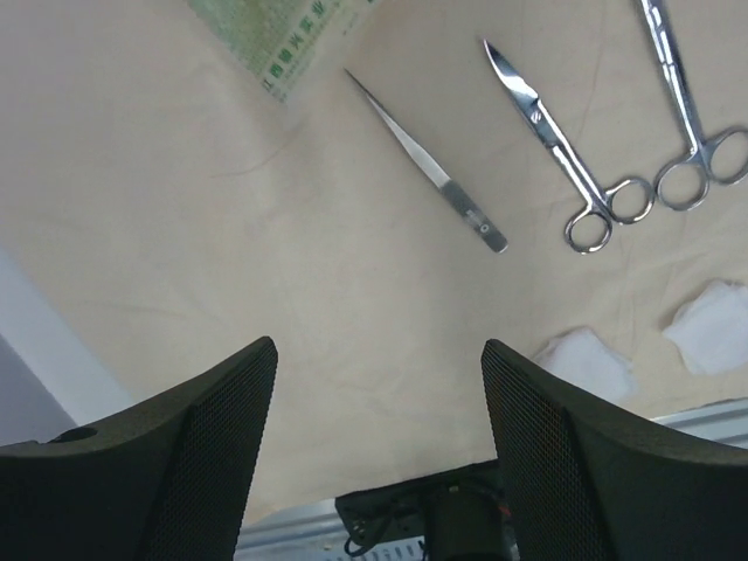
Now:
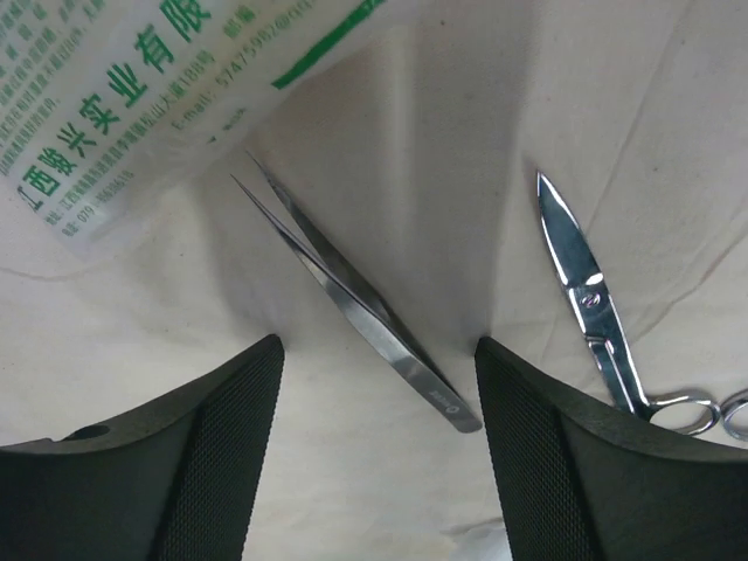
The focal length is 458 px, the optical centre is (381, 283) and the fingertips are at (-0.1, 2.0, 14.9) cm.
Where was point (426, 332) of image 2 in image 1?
[454, 163]
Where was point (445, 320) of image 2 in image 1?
[463, 151]
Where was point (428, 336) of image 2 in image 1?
[456, 165]
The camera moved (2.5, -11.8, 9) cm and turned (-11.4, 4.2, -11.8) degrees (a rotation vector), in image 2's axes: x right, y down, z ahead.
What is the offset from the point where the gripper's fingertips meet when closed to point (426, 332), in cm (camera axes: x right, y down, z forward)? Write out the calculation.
Same point in image 1: (454, 163)
Lens distortion: small
Corrected for the turn = (454, 163) rotated by (11.4, -4.2, 11.8) degrees = (458, 77)
Shift in y = 77 - 332 = -255 px
Pixels from centre = 77 - 283 = -206 px
Depth = (focal length · move down - pixels from centre · move ahead) / shift = (458 · (-11.8) - (-206) · 9) / (-255) = (-5404.4 - (-1854)) / (-255) = -3550.4 / (-255) = 13.9 cm
Right of the camera = (x - centre x) · depth / focal length = (426 - 381) · 13.9 / 458 = 1.4 cm
Down from the camera = (y - centre y) · depth / focal length = (332 - 283) · 13.9 / 458 = 1.5 cm
From the fingertips = (right, down, depth) - fingertips = (1.4, 1.5, 13.9) - (-0.1, 2.0, 14.9) = (1.5, -0.5, -1.0) cm
Between the fingers? maybe
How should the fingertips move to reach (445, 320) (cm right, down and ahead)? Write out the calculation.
Same point in image 1: (463, 151)
Lens distortion: small
Corrected for the turn = (463, 151) rotated by (11.4, -4.2, 11.8) degrees = (470, 66)
Shift in y = 66 - 320 = -254 px
Pixels from centre = 66 - 283 = -217 px
Depth = (focal length · move down - pixels from centre · move ahead) / shift = (458 · (-11.8) - (-217) · 9) / (-254) = (-5404.4 - (-1953)) / (-254) = -3451.4 / (-254) = 13.6 cm
Right of the camera = (x - centre x) · depth / focal length = (445 - 381) · 13.6 / 458 = 1.9 cm
Down from the camera = (y - centre y) · depth / focal length = (320 - 283) · 13.6 / 458 = 1.1 cm
From the fingertips = (right, down, depth) - fingertips = (1.9, 1.1, 13.6) - (-0.1, 2.0, 14.9) = (2.0, -0.9, -1.3) cm
Between the fingers? maybe
